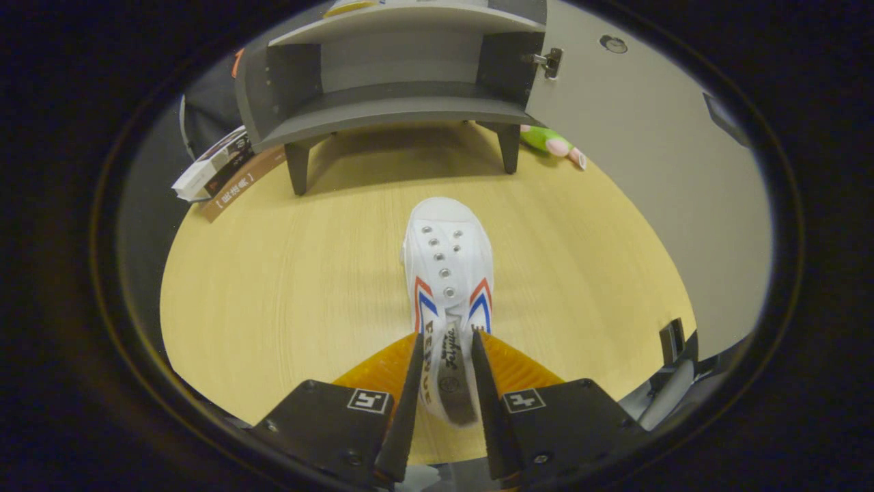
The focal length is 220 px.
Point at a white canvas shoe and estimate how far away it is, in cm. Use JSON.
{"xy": [435, 296], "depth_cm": 15.2}
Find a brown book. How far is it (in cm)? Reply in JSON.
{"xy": [268, 159], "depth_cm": 28.2}
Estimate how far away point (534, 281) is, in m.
0.208
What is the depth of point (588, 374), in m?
0.150
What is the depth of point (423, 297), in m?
0.154
